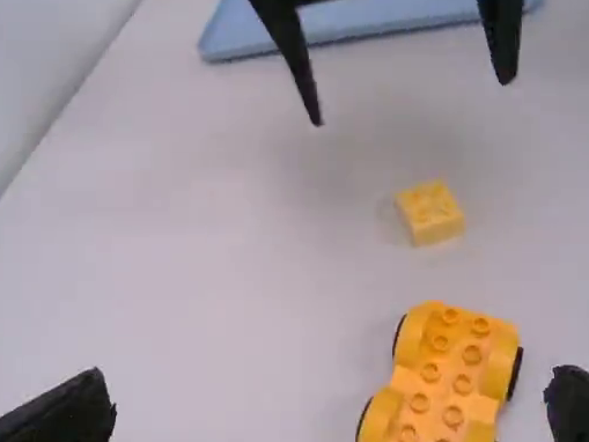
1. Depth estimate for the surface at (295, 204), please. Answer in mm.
348
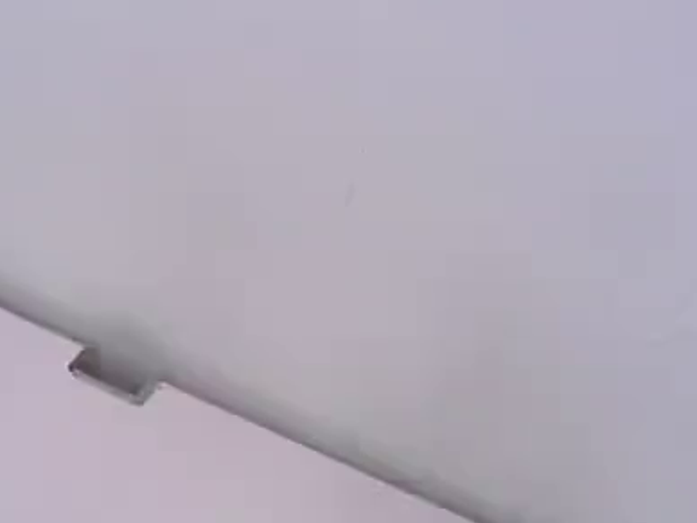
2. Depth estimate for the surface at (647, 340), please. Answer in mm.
447
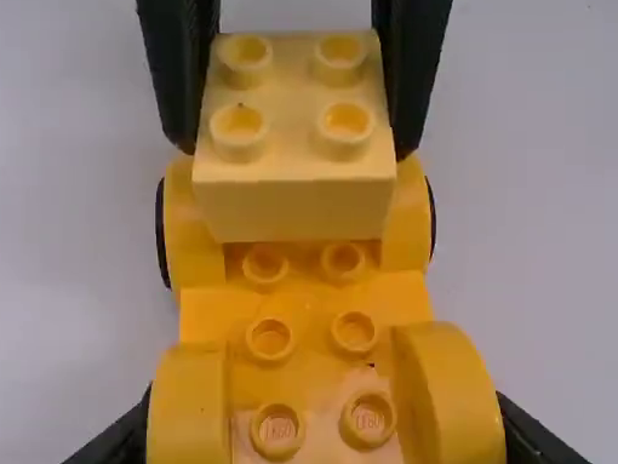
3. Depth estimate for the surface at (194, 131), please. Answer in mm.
79
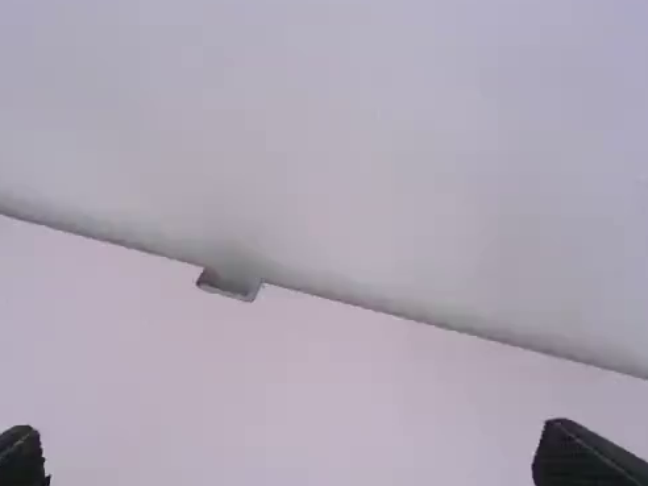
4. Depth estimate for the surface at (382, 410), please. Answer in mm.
447
